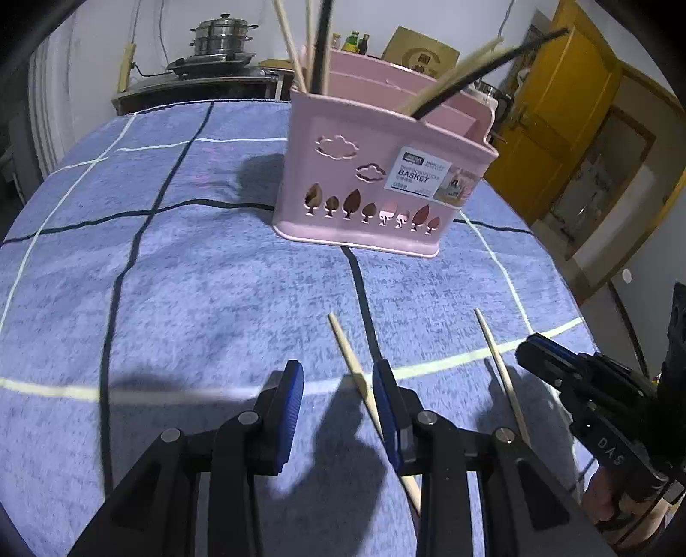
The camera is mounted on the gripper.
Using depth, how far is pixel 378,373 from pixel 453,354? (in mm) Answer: 87
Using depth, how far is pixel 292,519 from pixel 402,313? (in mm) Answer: 144
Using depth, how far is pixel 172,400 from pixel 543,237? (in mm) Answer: 3153
